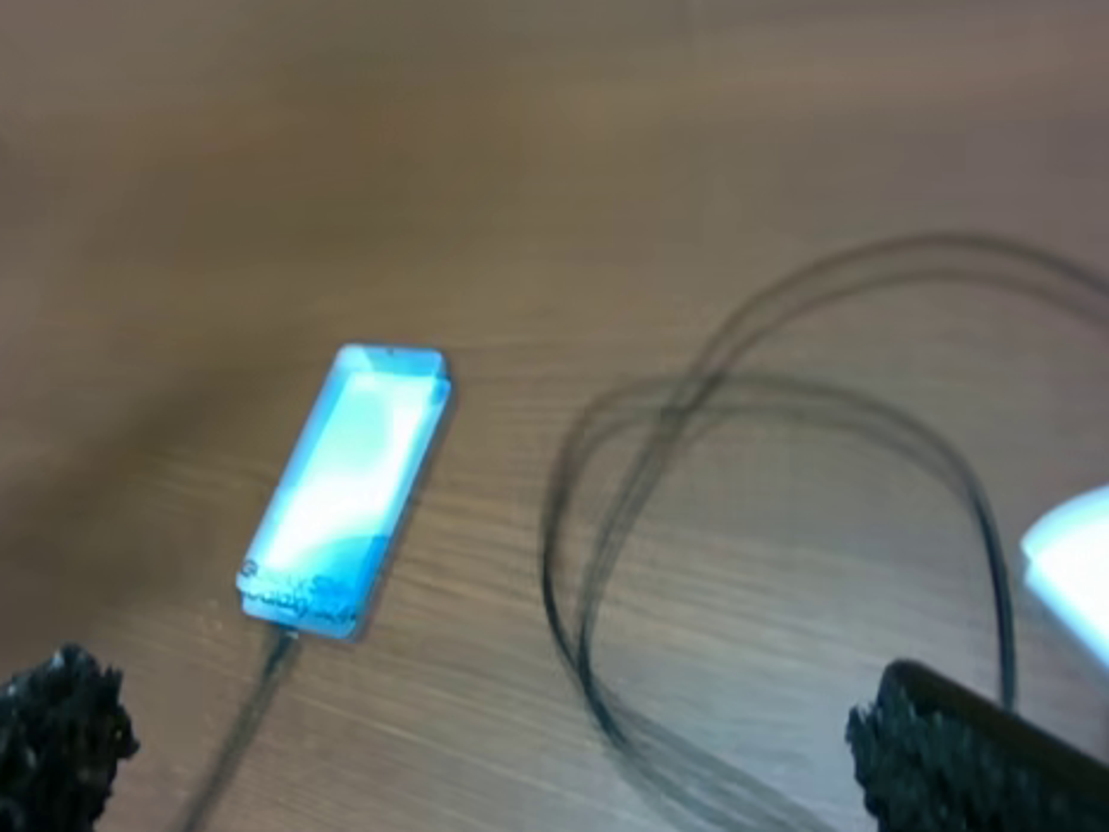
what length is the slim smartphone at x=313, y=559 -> Approx. 17.1 cm.
